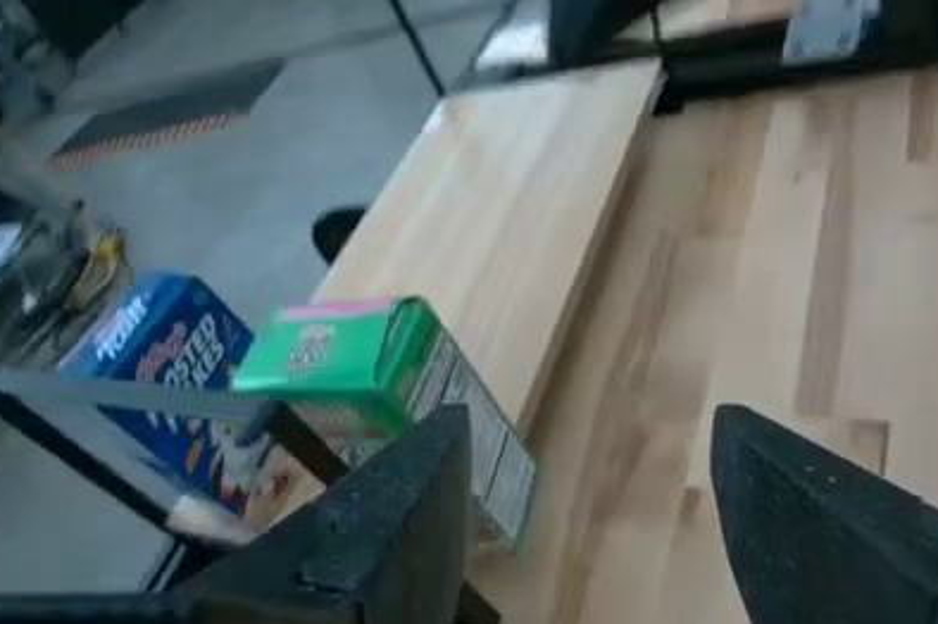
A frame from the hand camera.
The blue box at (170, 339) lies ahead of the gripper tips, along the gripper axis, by 9 inches.
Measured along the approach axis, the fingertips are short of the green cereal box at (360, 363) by 5 inches.
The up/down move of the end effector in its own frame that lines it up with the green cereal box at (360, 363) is 2 inches down.
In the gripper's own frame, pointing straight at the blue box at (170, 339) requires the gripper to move down.
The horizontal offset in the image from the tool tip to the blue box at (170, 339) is 7 inches left.
